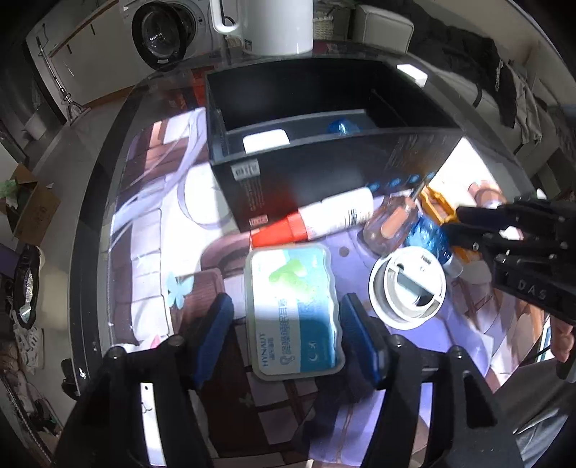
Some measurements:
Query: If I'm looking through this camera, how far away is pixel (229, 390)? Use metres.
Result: About 0.115 metres
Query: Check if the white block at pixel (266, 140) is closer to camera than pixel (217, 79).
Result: No
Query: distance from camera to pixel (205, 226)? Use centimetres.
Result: About 16.2 centimetres
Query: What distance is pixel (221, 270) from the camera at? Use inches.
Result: About 5.8 inches
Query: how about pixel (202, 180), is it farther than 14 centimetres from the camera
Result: Yes
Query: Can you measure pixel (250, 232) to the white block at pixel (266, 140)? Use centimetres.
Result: About 8.8 centimetres
